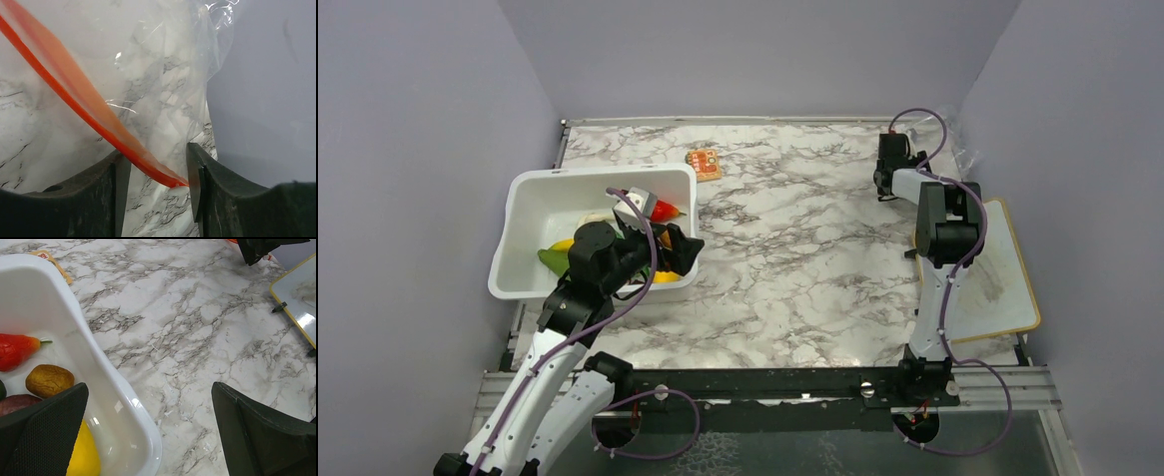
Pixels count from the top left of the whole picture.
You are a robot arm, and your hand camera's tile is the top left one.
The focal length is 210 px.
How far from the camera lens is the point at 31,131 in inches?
4.56

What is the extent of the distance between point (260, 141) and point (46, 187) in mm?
250

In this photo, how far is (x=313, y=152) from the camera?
0.235m

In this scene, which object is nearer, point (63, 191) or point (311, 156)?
point (63, 191)

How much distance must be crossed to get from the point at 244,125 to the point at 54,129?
0.764 ft

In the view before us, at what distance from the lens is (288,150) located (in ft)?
0.837

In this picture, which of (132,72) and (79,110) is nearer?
(79,110)

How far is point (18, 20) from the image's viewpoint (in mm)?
108

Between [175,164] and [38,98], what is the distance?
0.434 ft

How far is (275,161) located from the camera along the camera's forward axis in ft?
0.900

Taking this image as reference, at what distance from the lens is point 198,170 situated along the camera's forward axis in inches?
4.01

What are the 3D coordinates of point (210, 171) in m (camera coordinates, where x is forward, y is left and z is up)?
(0.091, -0.023, -0.023)

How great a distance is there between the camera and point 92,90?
0.457 feet

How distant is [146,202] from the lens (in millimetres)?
182

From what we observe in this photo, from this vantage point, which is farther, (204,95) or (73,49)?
(204,95)

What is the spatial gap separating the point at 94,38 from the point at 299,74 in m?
0.197

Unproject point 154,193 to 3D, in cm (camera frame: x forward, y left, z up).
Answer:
(18.8, 0.3, -6.6)
